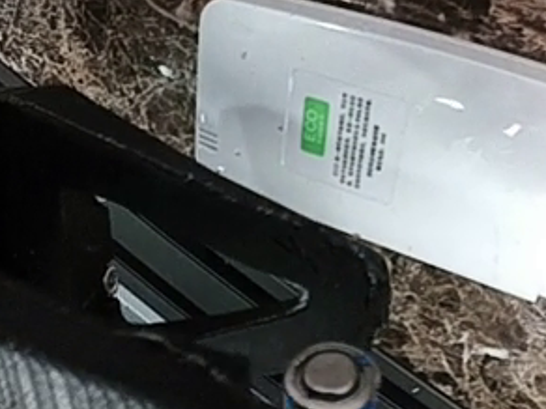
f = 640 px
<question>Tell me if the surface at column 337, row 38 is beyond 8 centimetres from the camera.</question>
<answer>yes</answer>
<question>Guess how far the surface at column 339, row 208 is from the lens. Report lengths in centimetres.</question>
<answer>16.5</answer>
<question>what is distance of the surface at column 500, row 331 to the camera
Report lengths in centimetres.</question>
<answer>17.5</answer>
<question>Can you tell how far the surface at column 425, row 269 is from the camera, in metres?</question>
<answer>0.180</answer>
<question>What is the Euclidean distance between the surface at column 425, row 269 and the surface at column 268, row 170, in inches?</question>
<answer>2.1</answer>
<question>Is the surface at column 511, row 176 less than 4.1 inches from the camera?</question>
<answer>no</answer>
